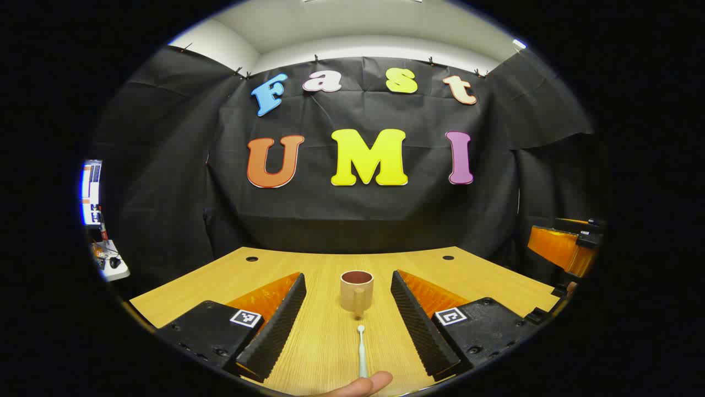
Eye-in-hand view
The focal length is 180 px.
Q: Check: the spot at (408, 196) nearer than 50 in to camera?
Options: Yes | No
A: Yes
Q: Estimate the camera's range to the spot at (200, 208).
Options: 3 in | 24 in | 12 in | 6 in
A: 24 in
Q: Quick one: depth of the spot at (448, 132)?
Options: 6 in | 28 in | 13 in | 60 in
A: 28 in
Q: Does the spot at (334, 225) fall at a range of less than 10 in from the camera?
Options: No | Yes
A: No
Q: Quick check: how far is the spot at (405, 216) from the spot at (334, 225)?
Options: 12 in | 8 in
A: 12 in
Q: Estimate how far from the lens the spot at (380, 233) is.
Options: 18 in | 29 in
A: 29 in
